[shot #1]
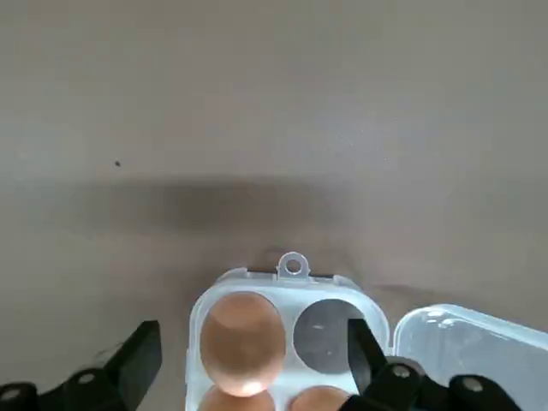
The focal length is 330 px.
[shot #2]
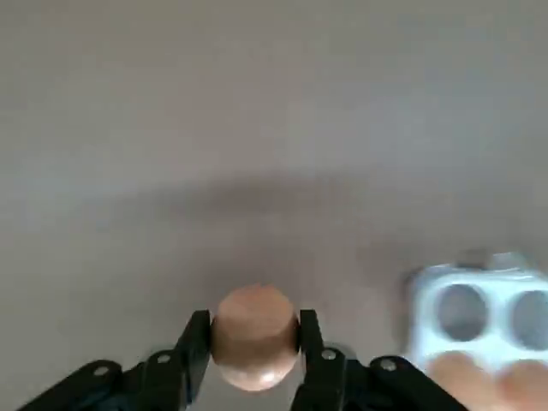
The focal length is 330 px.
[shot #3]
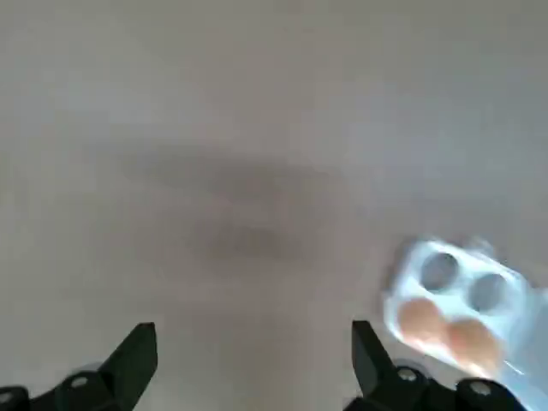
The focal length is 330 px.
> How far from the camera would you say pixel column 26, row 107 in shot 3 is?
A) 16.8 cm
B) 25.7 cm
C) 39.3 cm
C)
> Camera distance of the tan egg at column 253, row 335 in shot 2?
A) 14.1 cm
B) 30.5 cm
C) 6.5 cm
A)
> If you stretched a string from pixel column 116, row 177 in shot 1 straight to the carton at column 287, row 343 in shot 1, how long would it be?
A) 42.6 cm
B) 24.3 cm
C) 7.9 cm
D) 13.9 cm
D)
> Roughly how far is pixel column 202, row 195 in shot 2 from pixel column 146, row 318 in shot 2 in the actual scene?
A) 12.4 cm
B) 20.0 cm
A)
